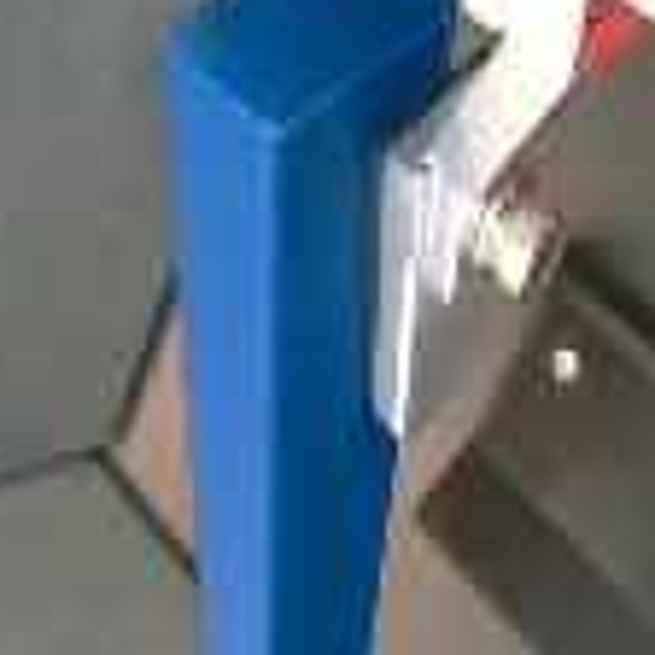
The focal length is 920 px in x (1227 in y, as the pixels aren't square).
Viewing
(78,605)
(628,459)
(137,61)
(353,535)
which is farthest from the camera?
(78,605)

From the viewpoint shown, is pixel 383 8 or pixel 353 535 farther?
pixel 353 535

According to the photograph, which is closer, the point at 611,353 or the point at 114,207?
the point at 611,353

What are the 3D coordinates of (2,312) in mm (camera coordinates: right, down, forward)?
(-171, -5, 484)

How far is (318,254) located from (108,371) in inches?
15.88

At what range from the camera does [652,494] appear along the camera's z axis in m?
0.367

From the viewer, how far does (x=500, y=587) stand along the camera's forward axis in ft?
1.225

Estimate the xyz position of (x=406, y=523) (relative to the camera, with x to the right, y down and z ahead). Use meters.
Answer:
(0.038, 0.071, 0.432)

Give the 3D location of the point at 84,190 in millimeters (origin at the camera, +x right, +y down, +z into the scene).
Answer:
(-122, -51, 468)

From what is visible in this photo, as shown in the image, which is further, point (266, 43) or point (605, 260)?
point (605, 260)

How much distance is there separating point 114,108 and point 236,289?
354 millimetres

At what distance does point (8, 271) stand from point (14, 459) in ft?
0.285

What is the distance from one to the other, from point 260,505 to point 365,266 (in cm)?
3.3

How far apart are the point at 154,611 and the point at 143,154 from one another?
0.180 metres

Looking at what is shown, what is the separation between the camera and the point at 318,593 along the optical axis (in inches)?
6.30

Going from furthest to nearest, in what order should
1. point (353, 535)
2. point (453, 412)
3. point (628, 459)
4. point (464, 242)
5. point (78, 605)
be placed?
point (78, 605), point (453, 412), point (628, 459), point (353, 535), point (464, 242)

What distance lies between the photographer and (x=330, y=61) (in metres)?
0.115

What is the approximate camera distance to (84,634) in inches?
18.92

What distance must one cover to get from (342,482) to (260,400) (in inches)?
1.03

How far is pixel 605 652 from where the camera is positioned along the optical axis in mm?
362

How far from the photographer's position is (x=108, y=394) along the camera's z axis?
0.509 meters

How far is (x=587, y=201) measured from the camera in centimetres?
38.5

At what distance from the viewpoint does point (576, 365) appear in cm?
37.7
